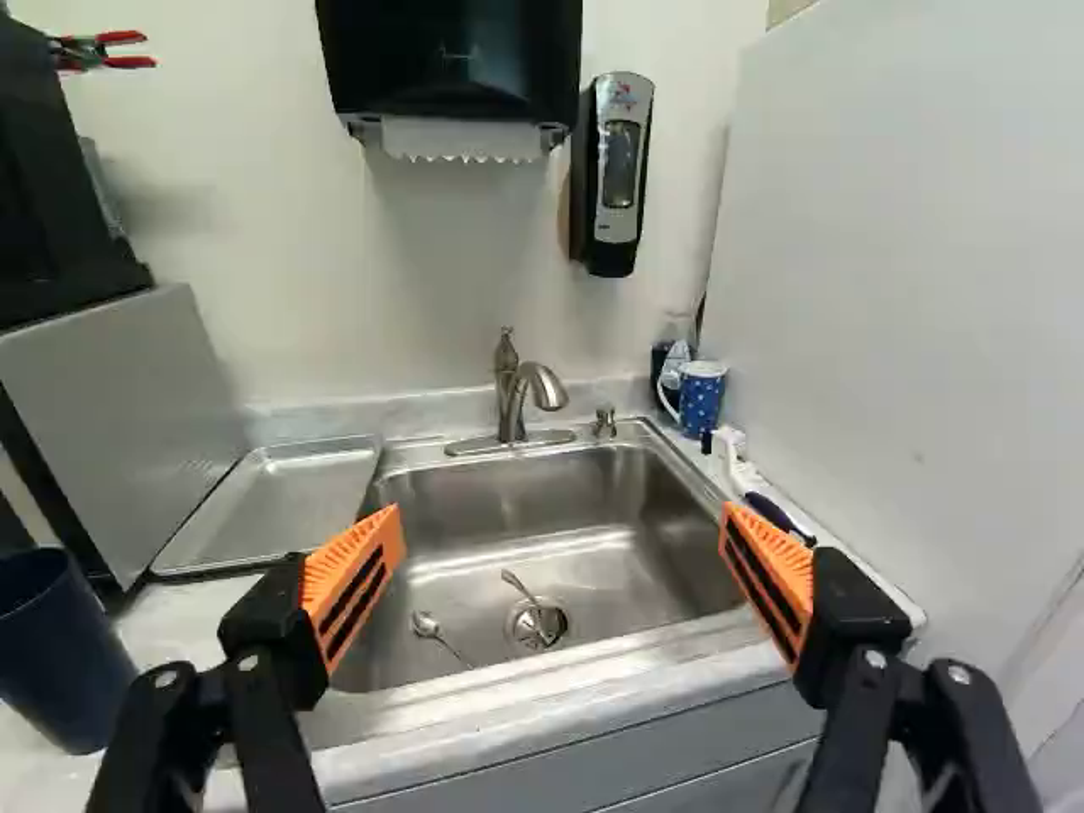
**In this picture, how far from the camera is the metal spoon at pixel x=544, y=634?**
The distance between the lens and the metal spoon at pixel x=544, y=634 is 67.7 cm.

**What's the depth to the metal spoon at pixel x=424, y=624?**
From where the picture was taken, the metal spoon at pixel x=424, y=624 is about 67.3 cm away.

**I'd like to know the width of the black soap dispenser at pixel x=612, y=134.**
Side to side, the width of the black soap dispenser at pixel x=612, y=134 is about 12.5 cm.

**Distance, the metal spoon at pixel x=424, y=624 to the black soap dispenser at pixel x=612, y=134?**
distance from the metal spoon at pixel x=424, y=624 to the black soap dispenser at pixel x=612, y=134 is roughly 84.5 cm

